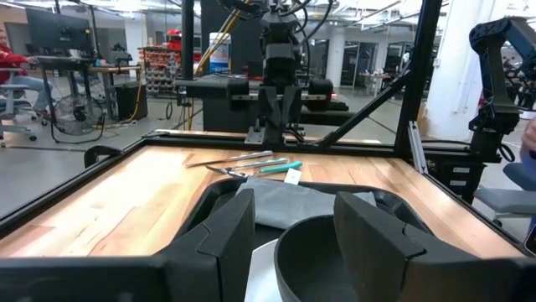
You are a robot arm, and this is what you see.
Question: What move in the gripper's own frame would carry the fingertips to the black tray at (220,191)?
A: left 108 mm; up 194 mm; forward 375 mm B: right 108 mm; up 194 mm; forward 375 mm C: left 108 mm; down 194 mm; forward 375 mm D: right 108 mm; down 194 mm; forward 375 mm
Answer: C

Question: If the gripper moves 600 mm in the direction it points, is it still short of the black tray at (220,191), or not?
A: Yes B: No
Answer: B

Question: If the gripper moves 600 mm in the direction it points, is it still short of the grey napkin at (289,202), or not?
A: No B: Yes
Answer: A

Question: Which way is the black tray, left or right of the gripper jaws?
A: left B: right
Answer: A

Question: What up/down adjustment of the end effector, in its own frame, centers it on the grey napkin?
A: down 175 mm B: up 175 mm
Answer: A

